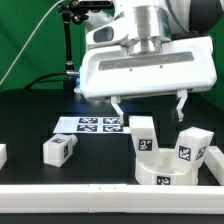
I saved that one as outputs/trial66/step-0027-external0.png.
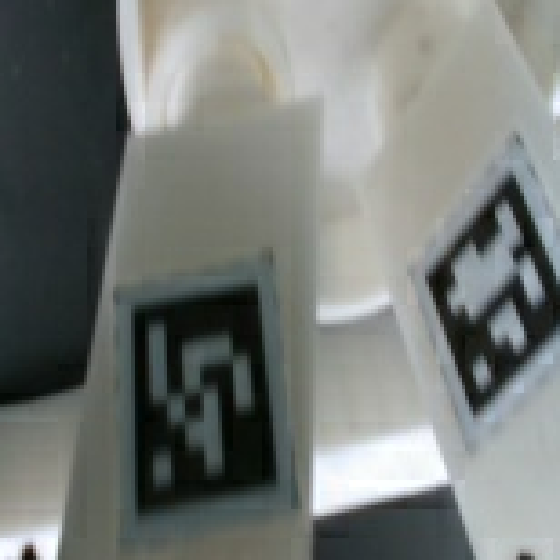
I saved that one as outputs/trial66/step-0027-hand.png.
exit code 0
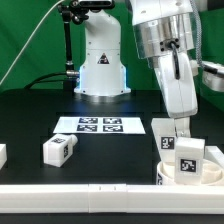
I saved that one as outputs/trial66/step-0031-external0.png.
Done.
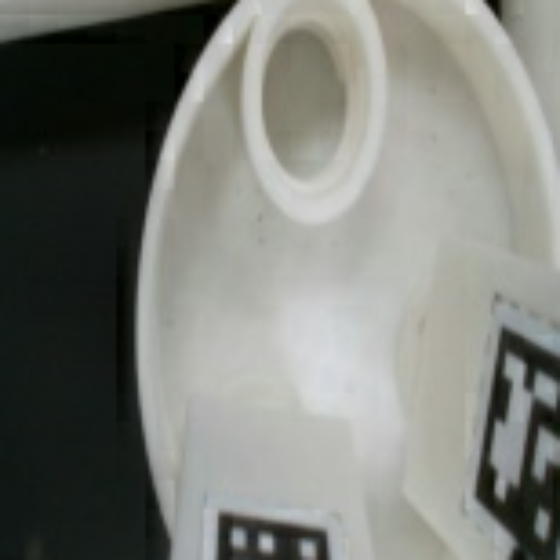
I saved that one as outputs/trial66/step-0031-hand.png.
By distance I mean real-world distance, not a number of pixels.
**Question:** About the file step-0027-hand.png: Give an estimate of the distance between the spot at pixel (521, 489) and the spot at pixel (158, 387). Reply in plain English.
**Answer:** Measured in 3D, the distance from the spot at pixel (521, 489) to the spot at pixel (158, 387) is 6.6 centimetres.

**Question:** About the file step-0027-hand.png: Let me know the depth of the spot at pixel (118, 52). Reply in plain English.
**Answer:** In camera coordinates, the spot at pixel (118, 52) has a depth of 14.5 centimetres.

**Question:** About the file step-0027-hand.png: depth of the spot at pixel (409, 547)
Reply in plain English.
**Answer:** The distance from the camera to the spot at pixel (409, 547) is 27.0 centimetres.

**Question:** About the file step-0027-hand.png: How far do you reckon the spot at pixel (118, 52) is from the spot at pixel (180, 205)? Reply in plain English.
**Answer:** distance from the spot at pixel (118, 52) to the spot at pixel (180, 205) is roughly 6.0 centimetres

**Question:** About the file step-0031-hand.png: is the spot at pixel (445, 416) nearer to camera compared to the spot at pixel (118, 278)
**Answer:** yes

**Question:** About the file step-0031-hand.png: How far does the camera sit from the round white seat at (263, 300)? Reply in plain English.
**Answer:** Along the camera's viewing axis, the round white seat at (263, 300) is 15.3 centimetres out.

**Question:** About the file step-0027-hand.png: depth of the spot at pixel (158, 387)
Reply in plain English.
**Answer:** Along the camera's viewing axis, the spot at pixel (158, 387) is 8.6 centimetres out.

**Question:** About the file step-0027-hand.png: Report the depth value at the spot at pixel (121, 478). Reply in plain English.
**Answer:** The camera sees the spot at pixel (121, 478) at a depth of 8.1 centimetres.

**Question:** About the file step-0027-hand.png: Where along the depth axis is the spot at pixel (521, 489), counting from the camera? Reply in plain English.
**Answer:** Along the camera's viewing axis, the spot at pixel (521, 489) is 10.7 centimetres out.

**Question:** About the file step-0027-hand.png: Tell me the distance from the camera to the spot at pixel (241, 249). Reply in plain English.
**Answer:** The z-distance from the camera to the spot at pixel (241, 249) is 9.4 centimetres.

